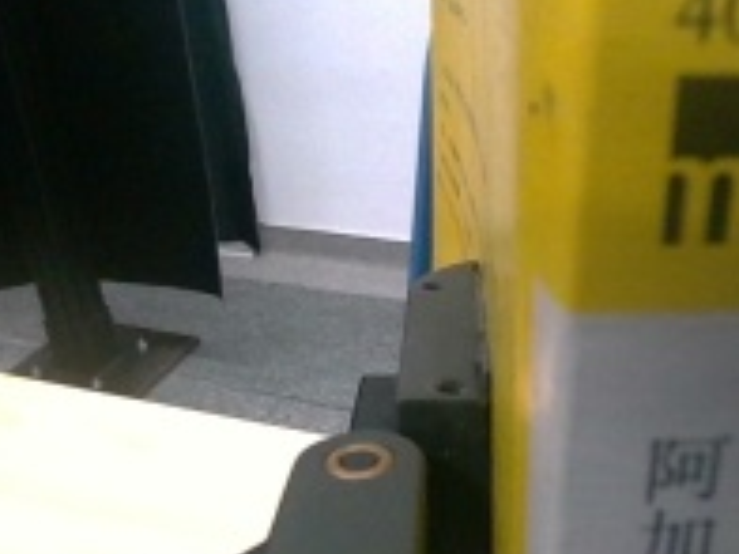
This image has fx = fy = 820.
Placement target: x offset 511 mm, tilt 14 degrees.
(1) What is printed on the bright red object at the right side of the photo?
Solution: It is yellow and white, with dark characters.
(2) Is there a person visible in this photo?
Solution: No, none is visible.
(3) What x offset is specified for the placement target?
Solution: The specified x offset is 511 mm.
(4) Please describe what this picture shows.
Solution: The picture shows a close view of a yellow and white object with printed characters beside dark gripper parts, with a pale tabletop, a black panel on a stand, a grey floor and a white wall behind.
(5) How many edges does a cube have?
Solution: Twelve edges.
(6) The yellow book at 703,209: less than 22 mm from camera? (Y/N)
Solution: N
